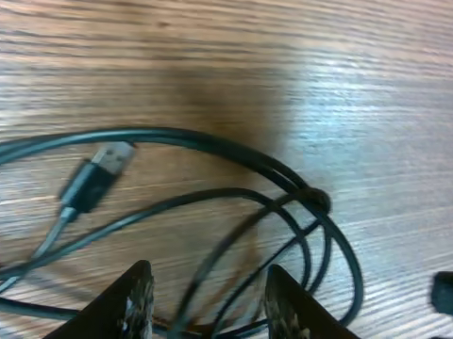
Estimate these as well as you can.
Measured end to end, the USB plug is approximately 3.2 cm.
The USB plug is roughly 1.3 cm across.
The camera depth at the USB plug is 11.5 cm.
